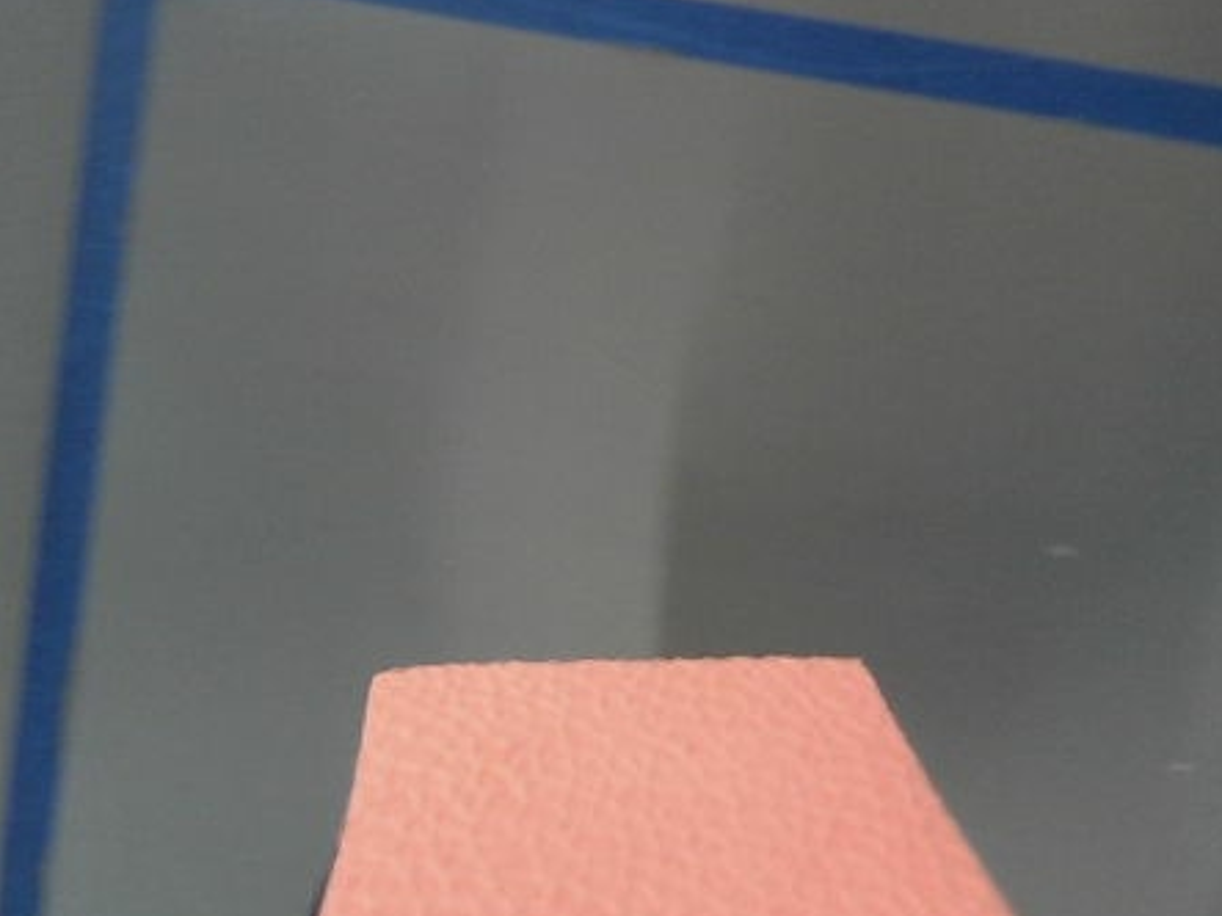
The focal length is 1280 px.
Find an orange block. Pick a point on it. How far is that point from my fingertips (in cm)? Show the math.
Where the fingertips would meet: pixel (627, 893), depth ≈ 16.0 cm
Orange block: pixel (677, 870), depth ≈ 11.4 cm
Ahead = object depth - fingertip depth = 11.4 - 16.0 = -4.6 cm
Right of the fingertips ≈ 0.1 cm
Down from the fingertips ≈ -1.9 cm
Straight-line distance = √(ahead² + right² + down²) = √((-4.6)² + 0.1² + (-1.9)²) = 5.0 cm
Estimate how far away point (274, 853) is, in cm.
23.6
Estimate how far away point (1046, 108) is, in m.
0.216
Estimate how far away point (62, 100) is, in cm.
22.5
